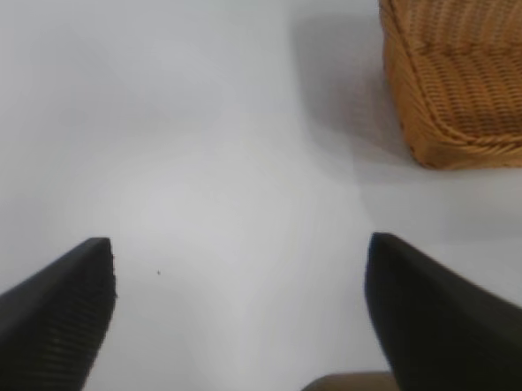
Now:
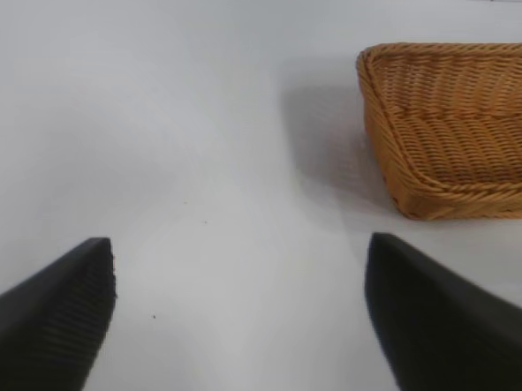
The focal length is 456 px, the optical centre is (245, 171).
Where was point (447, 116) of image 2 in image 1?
[473, 51]
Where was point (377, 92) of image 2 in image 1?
[400, 28]
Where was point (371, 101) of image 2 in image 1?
[392, 39]
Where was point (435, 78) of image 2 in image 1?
[464, 9]
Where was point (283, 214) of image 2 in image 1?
[291, 164]
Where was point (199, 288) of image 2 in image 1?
[203, 243]
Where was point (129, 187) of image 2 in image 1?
[127, 134]
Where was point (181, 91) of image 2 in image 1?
[180, 22]
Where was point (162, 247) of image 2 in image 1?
[164, 199]
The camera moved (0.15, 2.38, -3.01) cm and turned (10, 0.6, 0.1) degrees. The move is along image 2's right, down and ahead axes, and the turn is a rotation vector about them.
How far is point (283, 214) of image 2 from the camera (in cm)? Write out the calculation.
In image 1: (291, 164)
Lens distortion: small
Corrected for the turn = (291, 164) rotated by (-10, -0.6, -0.1) degrees = (287, 244)
Parallax in y = 244 - 214 = 30 px
Pixels from centre = 244 - 171 = 73 px
Depth = (focal length × move down - pixels from centre × move ahead) / parallax = (456 × 2.38 - 73 × (-3.01)) / 30 = (1085.28 - (-219.73)) / 30 = 1305.01 / 30 = 43.5 cm
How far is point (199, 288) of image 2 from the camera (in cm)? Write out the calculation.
In image 1: (203, 243)
Lens distortion: small
Corrected for the turn = (203, 243) rotated by (-10, -0.6, -0.1) degrees = (196, 328)
Parallax in y = 328 - 288 = 40 px
Pixels from centre = 328 - 171 = 157 px
Depth = (focal length × move down - pixels from centre × move ahead) / parallax = (456 × 2.38 - 157 × (-3.01)) / 40 = (1085.28 - (-472.57)) / 40 = 1557.85 / 40 = 38.9 cm
